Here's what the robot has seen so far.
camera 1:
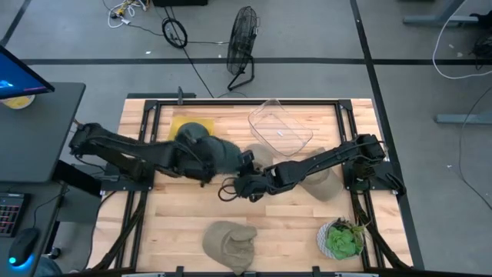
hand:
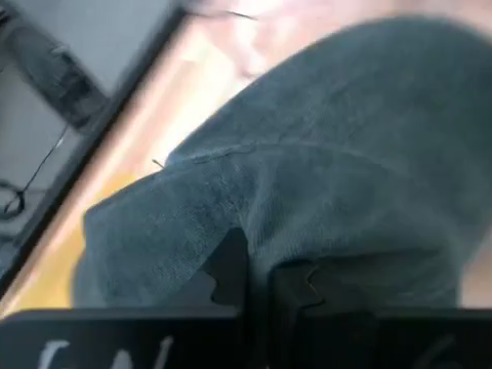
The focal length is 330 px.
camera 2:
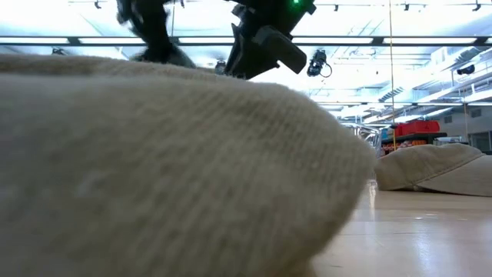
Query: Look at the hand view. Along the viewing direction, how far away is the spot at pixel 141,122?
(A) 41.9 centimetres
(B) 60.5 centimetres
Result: (A) 41.9 centimetres
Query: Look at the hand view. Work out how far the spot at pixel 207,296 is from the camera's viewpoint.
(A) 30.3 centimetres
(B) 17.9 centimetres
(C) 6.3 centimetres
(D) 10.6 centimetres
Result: (C) 6.3 centimetres
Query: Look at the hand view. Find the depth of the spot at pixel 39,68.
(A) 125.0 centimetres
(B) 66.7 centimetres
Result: (A) 125.0 centimetres
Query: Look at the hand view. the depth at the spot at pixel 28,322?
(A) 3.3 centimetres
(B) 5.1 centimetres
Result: (A) 3.3 centimetres
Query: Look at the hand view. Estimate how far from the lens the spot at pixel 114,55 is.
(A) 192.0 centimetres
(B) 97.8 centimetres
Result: (A) 192.0 centimetres
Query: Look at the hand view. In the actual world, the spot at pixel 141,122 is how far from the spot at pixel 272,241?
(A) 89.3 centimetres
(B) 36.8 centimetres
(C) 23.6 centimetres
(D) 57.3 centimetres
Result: (B) 36.8 centimetres
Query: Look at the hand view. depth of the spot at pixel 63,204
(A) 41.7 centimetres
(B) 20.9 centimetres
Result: (A) 41.7 centimetres
